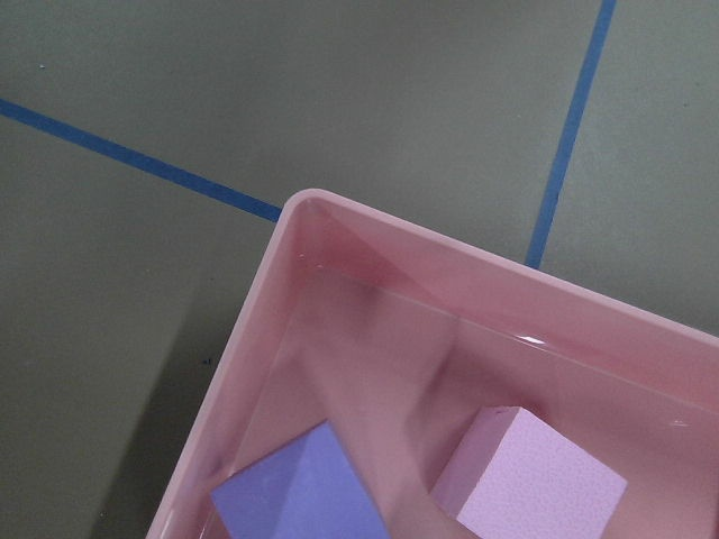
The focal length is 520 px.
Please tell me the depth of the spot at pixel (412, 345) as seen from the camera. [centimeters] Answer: About 31.7 cm from the camera.
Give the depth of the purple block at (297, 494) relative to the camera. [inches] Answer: Roughly 9.5 in from the viewpoint.
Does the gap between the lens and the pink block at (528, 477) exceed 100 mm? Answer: Yep
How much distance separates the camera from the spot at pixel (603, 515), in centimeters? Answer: About 24.3 cm.
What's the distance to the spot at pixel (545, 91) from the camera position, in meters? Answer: Maybe 0.364 m.
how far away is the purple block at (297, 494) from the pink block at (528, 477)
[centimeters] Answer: I get 10.8 cm.
